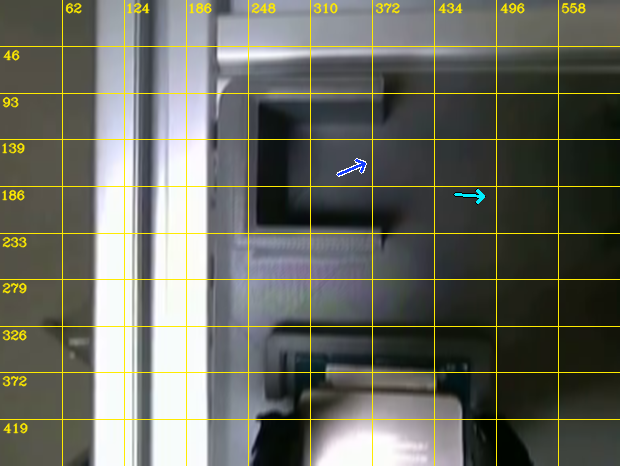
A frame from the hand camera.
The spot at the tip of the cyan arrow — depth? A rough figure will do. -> 17 cm.
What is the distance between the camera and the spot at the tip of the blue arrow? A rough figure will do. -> 17 cm.
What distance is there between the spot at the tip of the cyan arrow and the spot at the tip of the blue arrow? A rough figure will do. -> 3 cm.
